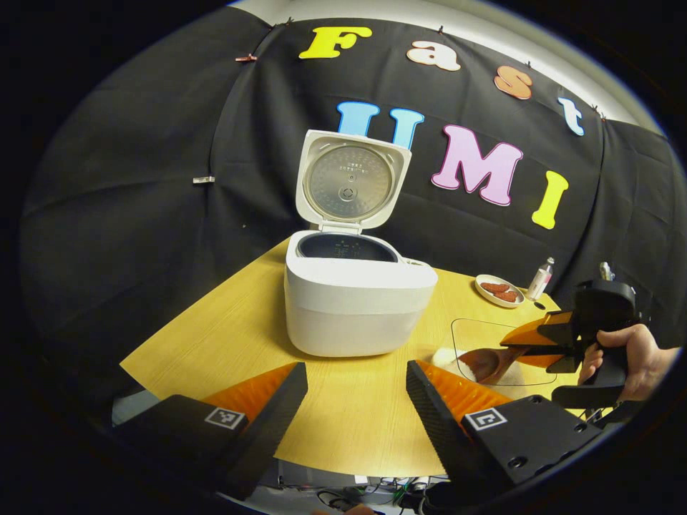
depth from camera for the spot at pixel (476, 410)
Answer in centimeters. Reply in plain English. Its depth is about 6.9 cm.
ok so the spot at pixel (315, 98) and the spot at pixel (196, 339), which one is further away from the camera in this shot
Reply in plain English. The spot at pixel (315, 98), by depth.
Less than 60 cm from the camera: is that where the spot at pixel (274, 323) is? Yes.
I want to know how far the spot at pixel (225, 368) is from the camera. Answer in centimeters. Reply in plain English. I'd say 29.9 cm.
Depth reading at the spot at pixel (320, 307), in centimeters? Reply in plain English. 29.1 cm or so.
